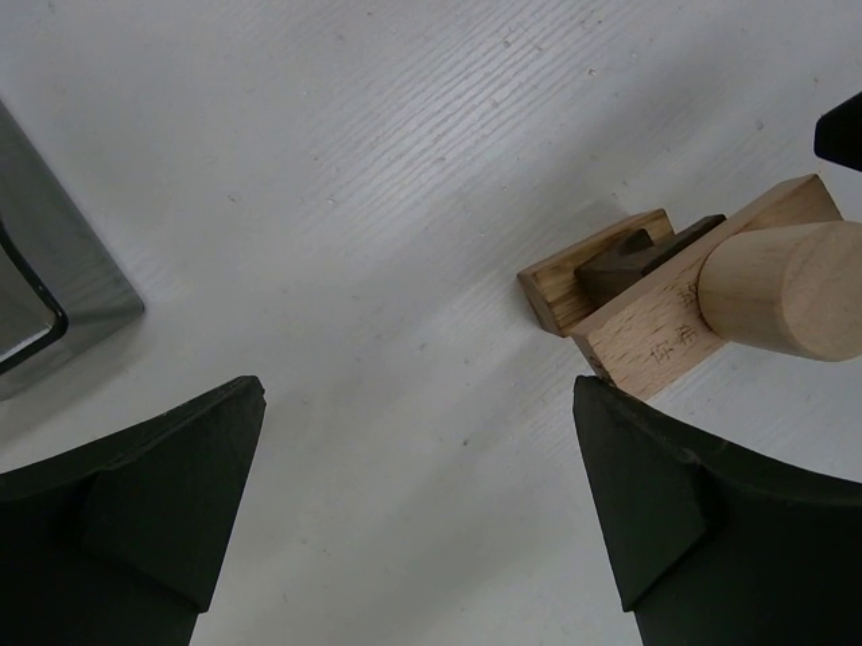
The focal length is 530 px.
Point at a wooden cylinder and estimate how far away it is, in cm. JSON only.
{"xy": [779, 290], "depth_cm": 10.9}
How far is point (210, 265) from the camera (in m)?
0.224
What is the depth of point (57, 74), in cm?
21.1
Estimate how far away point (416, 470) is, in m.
0.241
